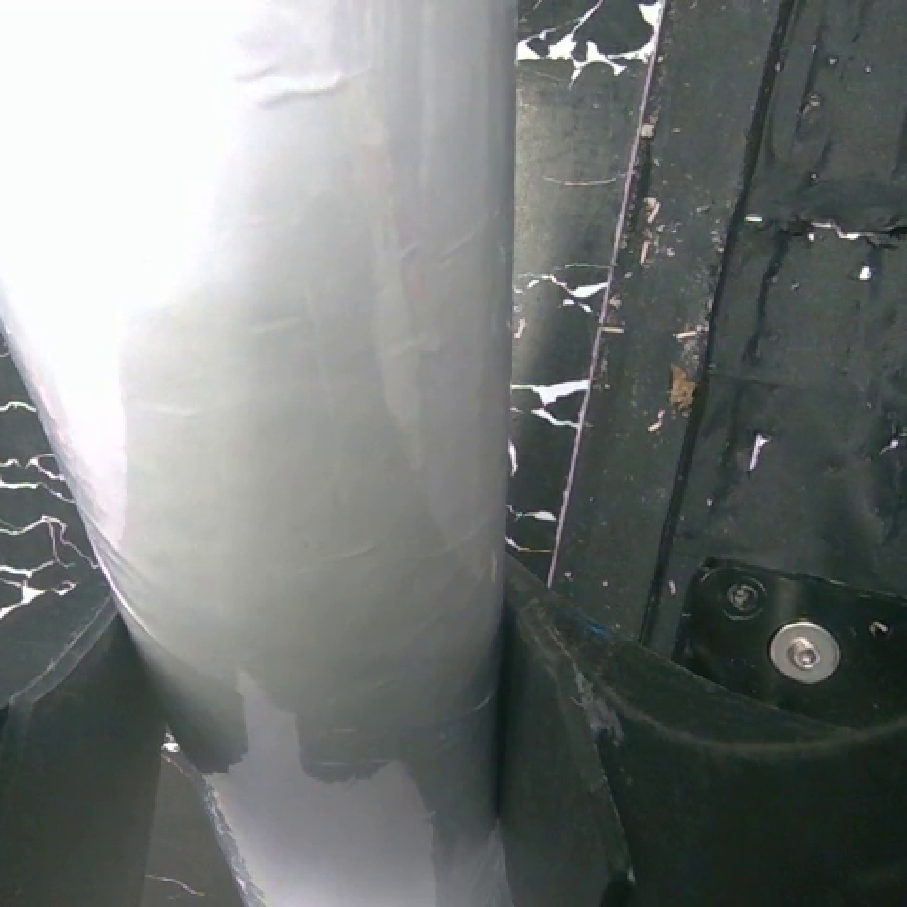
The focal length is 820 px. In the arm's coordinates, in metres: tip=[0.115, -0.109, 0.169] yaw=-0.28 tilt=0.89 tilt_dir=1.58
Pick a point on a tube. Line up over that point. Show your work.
Tube: at (222, 165)
Spot straight below the gripper: (473, 495)
Gap right in the image ≈ 0.022 m (as if seen from straight overhead; perspective puts the point's pixel left of the landing spot)
Gap up in the image ≈ 0.043 m
Image right, in the arm's axes = (cos(yaw), sin(yaw)) = (cos(-0.28), sin(-0.28)) = (0.961, -0.276)
Image up, in the arm's axes = (-sin(yaw), cos(yaw)) = (0.276, 0.961)
Move = gap right · image right + gap up · image up = 0.022 · (0.961, -0.276) + 0.043 · (0.276, 0.961) = (0.033, 0.035) m
Goal = tip + move = (0.115, -0.109) + (0.033, 0.035) = (0.148, -0.074) m
Length of the move = √(0.033² + 0.035²) = 0.048 m
Already lined up (within 0.02 m)? 0.048 ≥ 0.02, so no
